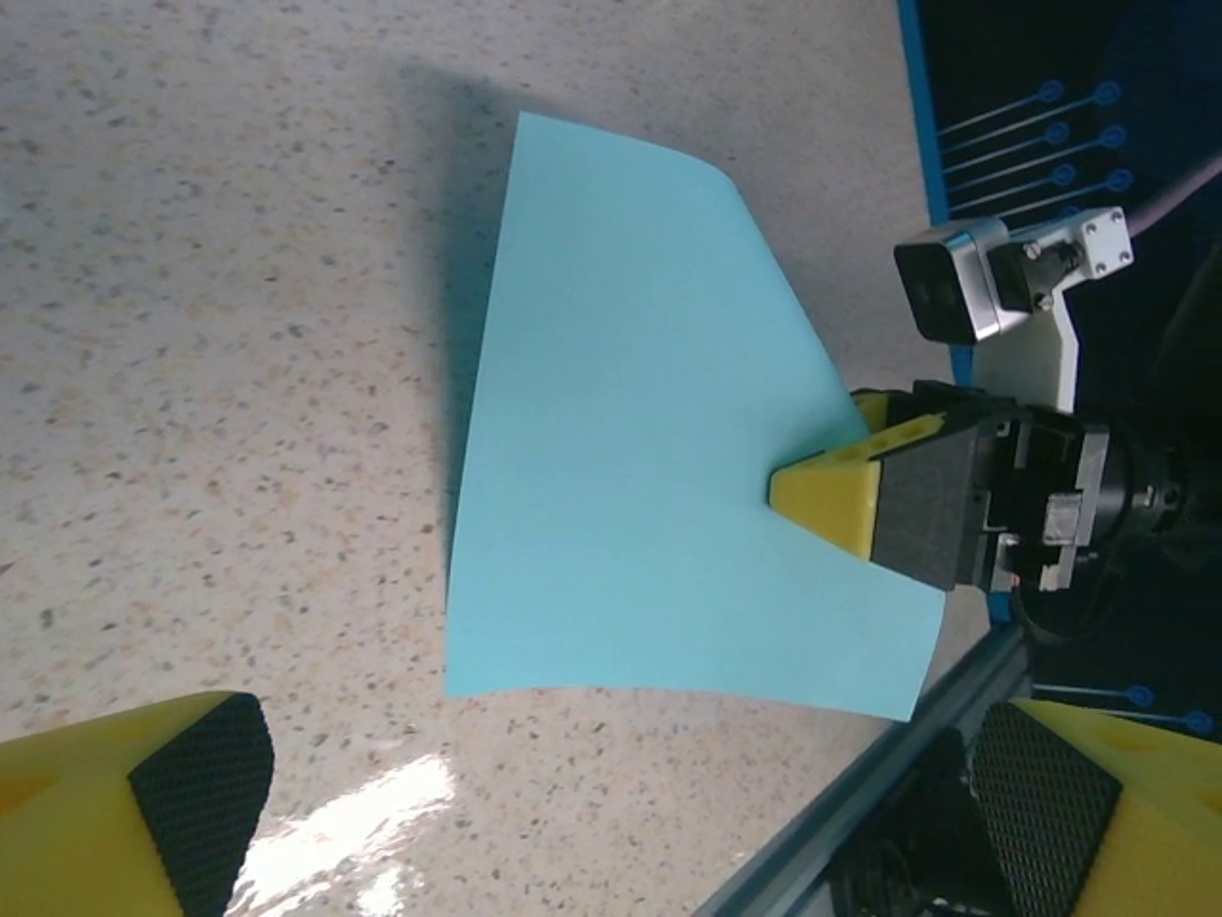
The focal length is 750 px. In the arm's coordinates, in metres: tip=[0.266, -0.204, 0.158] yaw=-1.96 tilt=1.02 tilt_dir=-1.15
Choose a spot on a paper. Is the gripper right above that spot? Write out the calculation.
Paper: at (655, 367)
Where the gripper would land: (195, 660)
Offset right in the image ≈ 0.114 m
Offset up in the image ≈ 0.093 m
Image right, in the arm's axes = (cos(yaw), sin(yaw)) = (cos(-1.96), sin(-1.96)) = (-0.379, -0.925)
Image up, in the arm's axes = (-sin(yaw), cos(yaw)) = (0.925, -0.379)
Move = offset right × image right + offset up × image up = 0.114 × (-0.379, -0.925) + 0.093 × (0.925, -0.379) = (0.043, -0.141) m
New position = tip + move = (0.266, -0.204) + (0.043, -0.141) = (0.309, -0.345) m
Distance to move = √(0.043² + (-0.141)²) = 0.147 m
Lined up (within 0.02 m)? 0.147 ≥ 0.02, so no
